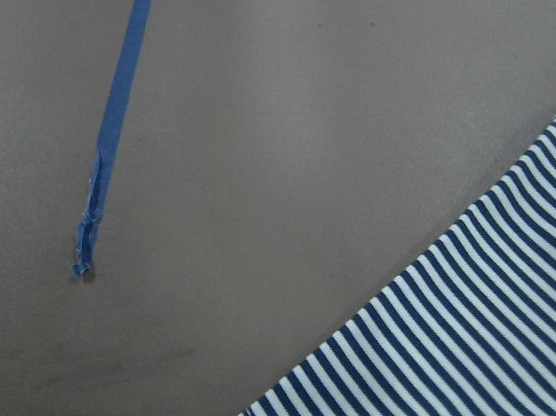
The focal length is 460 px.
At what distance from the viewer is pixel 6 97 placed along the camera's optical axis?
21.6 centimetres

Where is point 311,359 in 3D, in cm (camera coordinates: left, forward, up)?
(-1.1, 16.0, -5.3)

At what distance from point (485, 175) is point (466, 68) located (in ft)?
0.193

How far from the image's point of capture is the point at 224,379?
16.3 centimetres

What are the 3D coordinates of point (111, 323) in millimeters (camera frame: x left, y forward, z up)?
(62, 171, -43)

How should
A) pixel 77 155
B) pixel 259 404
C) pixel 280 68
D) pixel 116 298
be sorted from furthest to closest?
pixel 280 68 > pixel 77 155 > pixel 116 298 > pixel 259 404

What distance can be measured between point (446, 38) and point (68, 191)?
0.194 metres

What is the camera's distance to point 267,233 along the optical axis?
0.612 ft

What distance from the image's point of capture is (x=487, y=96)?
216mm

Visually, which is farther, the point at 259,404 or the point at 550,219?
the point at 550,219

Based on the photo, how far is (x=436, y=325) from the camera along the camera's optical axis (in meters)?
0.166

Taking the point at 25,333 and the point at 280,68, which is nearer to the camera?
the point at 25,333

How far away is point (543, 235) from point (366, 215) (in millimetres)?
67

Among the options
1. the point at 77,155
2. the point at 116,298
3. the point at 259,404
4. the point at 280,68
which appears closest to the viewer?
the point at 259,404

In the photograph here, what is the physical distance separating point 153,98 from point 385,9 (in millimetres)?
128

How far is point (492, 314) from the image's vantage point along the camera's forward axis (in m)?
0.168

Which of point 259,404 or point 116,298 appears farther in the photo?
point 116,298

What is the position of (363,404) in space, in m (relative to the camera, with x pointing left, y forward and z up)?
(-0.028, 0.154, -0.065)

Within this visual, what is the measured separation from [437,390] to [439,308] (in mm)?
28

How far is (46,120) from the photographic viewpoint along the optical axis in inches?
8.29

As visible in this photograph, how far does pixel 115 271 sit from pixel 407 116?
0.143 metres

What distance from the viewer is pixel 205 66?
8.83 inches

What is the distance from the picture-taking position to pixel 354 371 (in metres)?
0.158
